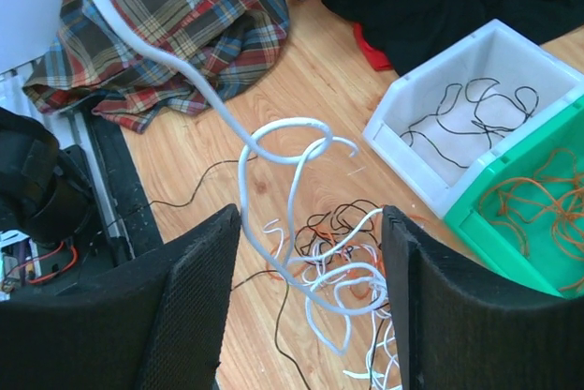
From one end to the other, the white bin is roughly 7 inches.
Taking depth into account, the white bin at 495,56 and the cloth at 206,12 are 13 inches apart.
